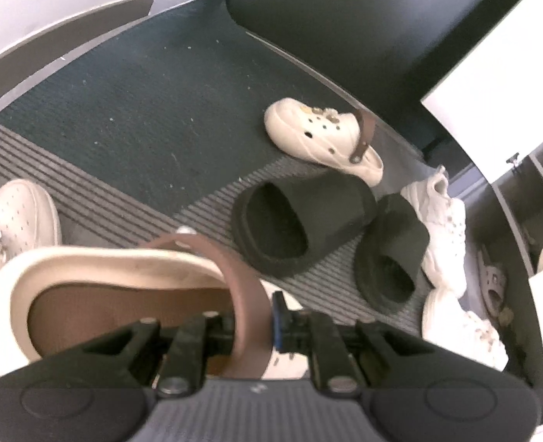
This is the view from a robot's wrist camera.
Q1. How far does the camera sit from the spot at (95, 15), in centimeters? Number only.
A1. 35.0

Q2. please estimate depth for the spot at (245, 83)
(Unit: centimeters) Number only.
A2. 53.2

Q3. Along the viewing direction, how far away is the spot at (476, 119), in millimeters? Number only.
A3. 626

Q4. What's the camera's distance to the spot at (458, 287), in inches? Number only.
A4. 18.8

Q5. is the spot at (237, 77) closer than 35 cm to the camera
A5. No

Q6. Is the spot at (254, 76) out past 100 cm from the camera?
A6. No

